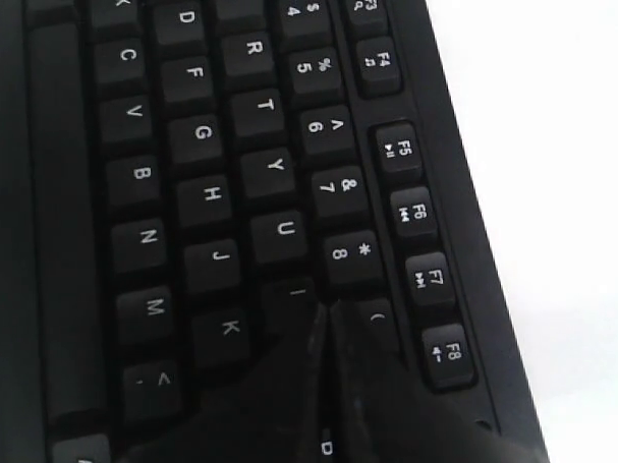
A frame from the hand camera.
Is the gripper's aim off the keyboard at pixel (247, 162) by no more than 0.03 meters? no
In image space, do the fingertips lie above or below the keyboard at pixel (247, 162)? below
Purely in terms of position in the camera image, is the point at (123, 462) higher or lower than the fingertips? lower
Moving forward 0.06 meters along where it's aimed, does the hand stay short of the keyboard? no
